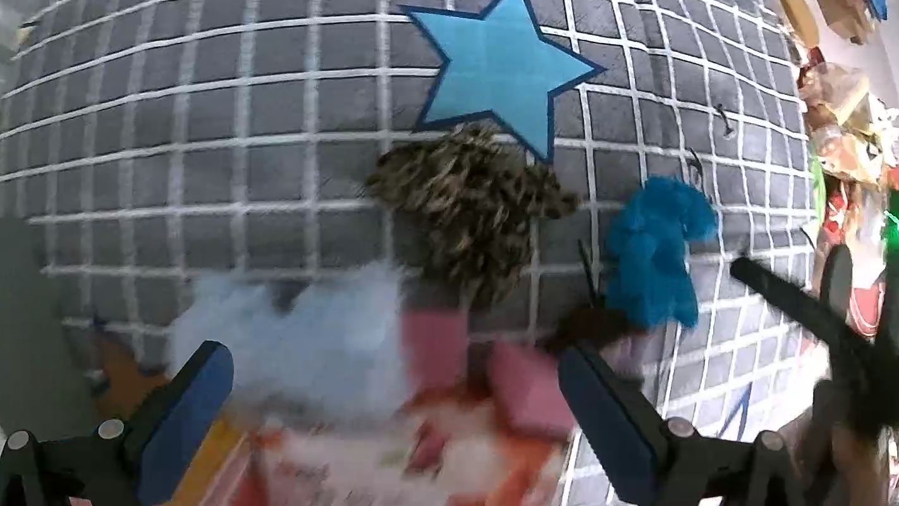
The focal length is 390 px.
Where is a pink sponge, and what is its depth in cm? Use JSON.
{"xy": [434, 338], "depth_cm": 23.1}
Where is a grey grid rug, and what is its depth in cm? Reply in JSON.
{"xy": [223, 61], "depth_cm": 22.5}
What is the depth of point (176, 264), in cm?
22.5
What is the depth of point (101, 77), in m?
0.221
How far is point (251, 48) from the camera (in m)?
0.225
